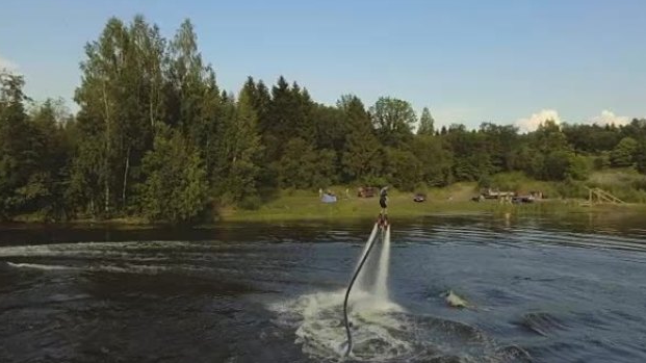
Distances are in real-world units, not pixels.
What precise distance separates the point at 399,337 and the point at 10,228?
5519 cm

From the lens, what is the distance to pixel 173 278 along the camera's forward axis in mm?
37114

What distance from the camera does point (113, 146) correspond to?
2939 inches

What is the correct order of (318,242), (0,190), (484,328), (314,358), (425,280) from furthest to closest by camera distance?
(0,190)
(318,242)
(425,280)
(484,328)
(314,358)

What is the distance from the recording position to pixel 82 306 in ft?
97.4

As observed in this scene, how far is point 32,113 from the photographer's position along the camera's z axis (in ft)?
259

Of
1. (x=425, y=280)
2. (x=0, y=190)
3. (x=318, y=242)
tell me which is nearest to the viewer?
(x=425, y=280)

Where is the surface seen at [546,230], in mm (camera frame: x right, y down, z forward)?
(25592, 5594, 70190)

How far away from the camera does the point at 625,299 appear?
33.7 m

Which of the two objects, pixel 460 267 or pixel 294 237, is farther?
pixel 294 237

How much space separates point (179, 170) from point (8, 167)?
64.2 ft

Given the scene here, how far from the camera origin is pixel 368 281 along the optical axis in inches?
1350

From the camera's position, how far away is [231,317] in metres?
27.9

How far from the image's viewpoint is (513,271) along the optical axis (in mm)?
41794

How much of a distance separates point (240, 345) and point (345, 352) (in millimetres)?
4112

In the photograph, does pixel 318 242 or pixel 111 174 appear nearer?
pixel 318 242

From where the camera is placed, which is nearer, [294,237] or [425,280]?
[425,280]

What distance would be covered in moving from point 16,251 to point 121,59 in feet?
120

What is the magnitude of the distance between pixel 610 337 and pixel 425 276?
14706 millimetres

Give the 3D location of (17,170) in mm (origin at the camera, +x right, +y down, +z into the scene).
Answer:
(-36502, -1363, 72524)

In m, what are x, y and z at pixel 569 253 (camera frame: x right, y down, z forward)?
(20.64, 6.01, 51.40)

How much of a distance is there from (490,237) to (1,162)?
182ft

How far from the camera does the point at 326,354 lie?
22266mm
